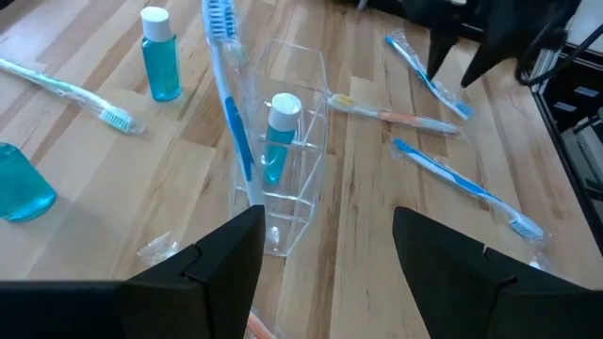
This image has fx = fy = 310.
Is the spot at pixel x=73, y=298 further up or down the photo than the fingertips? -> The spot at pixel x=73, y=298 is further down in the photo.
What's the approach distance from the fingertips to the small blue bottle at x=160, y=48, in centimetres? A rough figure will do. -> 20cm more.
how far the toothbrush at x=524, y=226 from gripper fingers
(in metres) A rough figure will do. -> approx 0.32m
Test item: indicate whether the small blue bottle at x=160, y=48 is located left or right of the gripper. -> Left, that's it.
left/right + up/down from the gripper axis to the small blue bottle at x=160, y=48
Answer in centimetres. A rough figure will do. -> Shift 14cm to the left and 7cm up.
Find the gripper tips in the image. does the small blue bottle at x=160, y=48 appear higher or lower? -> In the image, the small blue bottle at x=160, y=48 appears higher than the gripper tips.
